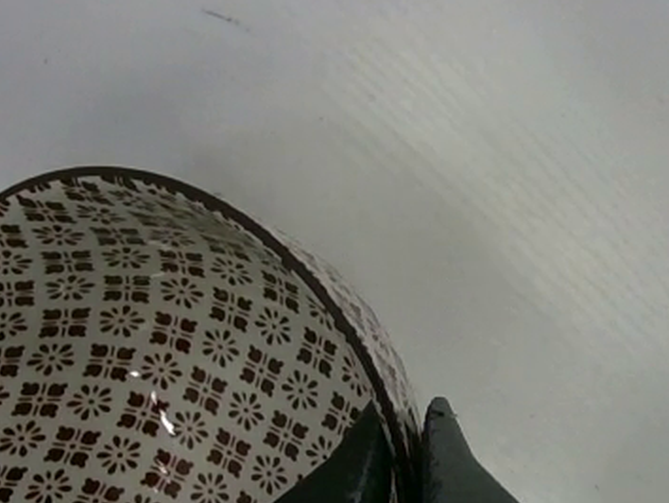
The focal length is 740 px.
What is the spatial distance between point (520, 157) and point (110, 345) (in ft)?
0.383

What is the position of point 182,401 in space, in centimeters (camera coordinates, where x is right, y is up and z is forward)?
(-3.6, -3.6, 17.9)

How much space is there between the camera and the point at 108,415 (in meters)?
0.178

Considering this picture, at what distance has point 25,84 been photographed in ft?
0.715

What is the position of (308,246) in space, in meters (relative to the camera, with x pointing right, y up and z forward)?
(-0.007, 0.001, 0.212)

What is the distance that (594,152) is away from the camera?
0.202 meters

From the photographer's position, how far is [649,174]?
0.657 feet

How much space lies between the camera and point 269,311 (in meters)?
0.172

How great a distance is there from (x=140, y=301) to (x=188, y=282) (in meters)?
0.012

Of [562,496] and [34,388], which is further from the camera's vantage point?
[562,496]

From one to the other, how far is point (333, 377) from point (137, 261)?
5.1 centimetres

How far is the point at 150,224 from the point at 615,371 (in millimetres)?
133

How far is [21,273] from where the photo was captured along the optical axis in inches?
6.49

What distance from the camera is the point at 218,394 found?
0.177 m

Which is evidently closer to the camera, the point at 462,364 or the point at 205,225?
the point at 205,225

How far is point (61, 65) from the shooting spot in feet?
0.710

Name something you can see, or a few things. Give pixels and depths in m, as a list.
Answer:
- lattice-patterned bowl (114,360): 0.179 m

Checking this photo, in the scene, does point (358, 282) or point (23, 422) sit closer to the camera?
point (23, 422)
